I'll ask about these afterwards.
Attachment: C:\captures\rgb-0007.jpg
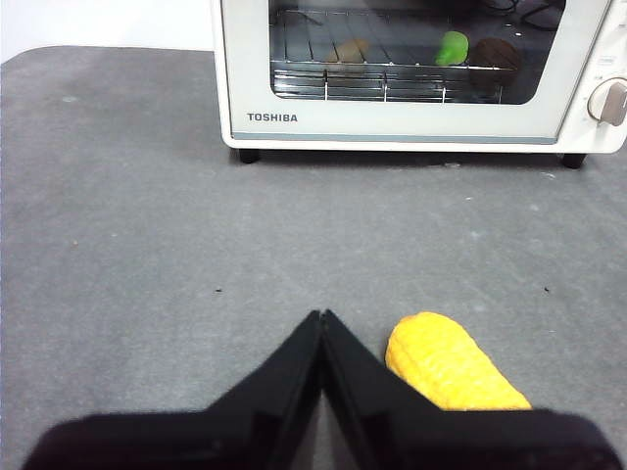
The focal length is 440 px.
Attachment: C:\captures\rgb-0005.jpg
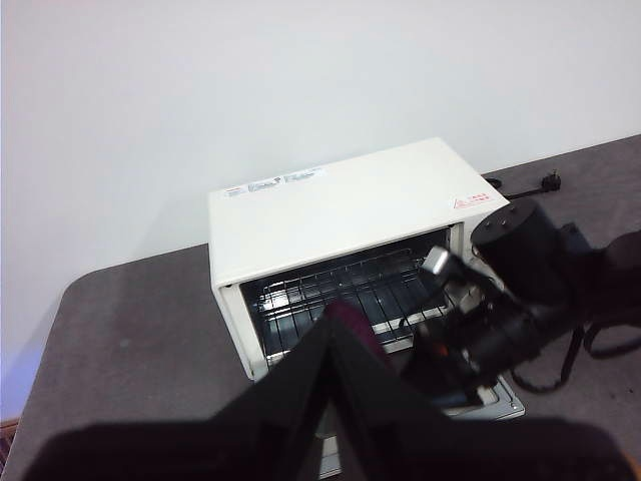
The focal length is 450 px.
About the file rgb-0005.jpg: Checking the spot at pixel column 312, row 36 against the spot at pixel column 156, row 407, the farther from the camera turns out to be the spot at pixel column 312, row 36.
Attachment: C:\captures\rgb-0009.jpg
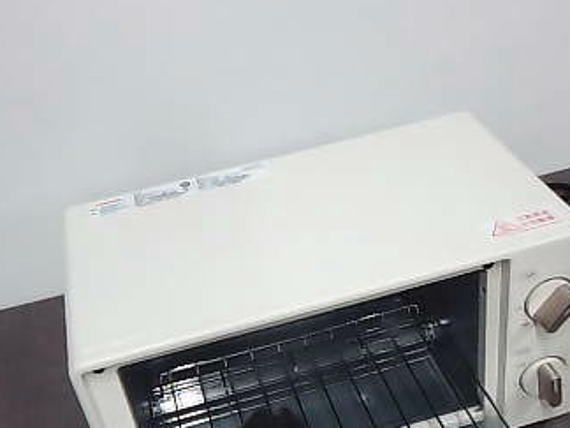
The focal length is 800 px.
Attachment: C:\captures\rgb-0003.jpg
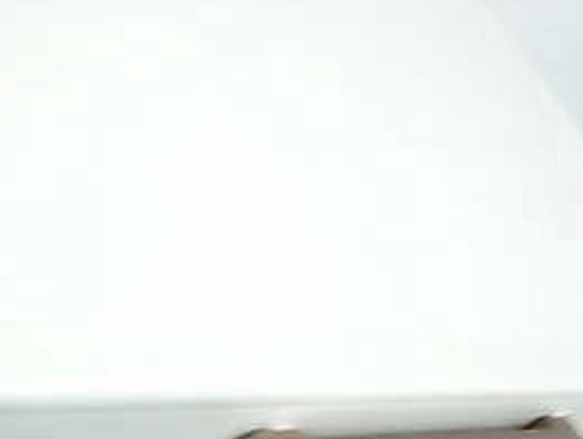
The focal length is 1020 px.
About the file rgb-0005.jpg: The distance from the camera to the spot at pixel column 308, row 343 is 11.1cm.
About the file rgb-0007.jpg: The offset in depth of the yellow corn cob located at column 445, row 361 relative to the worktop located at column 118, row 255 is -10.6cm.
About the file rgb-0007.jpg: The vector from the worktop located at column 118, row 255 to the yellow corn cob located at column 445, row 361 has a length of 22.9cm.
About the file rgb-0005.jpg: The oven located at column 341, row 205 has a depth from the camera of 58.2cm.
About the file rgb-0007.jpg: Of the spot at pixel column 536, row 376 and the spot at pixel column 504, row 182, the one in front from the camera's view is the spot at pixel column 536, row 376.
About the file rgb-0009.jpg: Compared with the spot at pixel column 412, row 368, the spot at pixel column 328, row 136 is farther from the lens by 21.3cm.
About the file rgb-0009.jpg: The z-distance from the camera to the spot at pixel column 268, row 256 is 56.4cm.
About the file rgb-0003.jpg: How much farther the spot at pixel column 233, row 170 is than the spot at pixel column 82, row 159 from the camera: 3.6cm.
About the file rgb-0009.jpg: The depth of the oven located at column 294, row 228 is 59.0cm.
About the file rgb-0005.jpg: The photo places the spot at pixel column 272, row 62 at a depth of 74.9cm.
